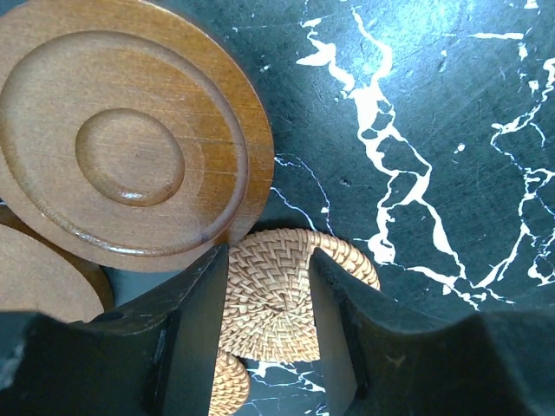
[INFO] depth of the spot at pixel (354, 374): 6.5 centimeters
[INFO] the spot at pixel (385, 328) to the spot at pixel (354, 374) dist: 1.2 centimeters
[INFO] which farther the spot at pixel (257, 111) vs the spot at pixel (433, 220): The spot at pixel (433, 220)
